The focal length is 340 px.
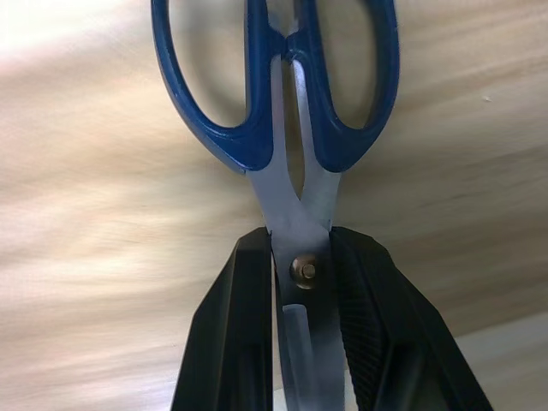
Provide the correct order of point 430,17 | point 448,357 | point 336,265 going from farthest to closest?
point 430,17 → point 336,265 → point 448,357

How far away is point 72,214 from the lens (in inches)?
4.53

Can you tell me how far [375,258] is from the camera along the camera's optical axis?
7.7 cm

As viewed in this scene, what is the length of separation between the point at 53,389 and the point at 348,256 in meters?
0.12

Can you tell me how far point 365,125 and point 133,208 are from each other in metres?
0.08

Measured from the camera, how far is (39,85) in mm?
101

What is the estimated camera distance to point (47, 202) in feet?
0.37

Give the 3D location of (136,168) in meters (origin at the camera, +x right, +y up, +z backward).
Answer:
(-0.046, 0.013, -0.113)

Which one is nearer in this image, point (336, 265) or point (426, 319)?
point (426, 319)

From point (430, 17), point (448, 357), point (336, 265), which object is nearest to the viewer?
point (448, 357)

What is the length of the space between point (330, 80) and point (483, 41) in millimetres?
55

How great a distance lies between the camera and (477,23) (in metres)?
0.11

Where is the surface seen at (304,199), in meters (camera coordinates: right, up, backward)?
(0.008, 0.002, -0.091)

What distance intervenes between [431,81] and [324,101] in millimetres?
47

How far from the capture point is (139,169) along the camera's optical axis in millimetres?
114

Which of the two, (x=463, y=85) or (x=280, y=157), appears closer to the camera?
(x=280, y=157)

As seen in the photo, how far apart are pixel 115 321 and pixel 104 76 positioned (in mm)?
82

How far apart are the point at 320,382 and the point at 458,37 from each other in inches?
4.60

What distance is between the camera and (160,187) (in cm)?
11.5

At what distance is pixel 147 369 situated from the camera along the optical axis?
12.0 centimetres

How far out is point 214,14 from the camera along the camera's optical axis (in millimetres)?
101

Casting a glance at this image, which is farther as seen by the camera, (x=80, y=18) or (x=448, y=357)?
(x=80, y=18)

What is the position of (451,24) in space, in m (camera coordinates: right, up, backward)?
(0.059, 0.061, -0.110)
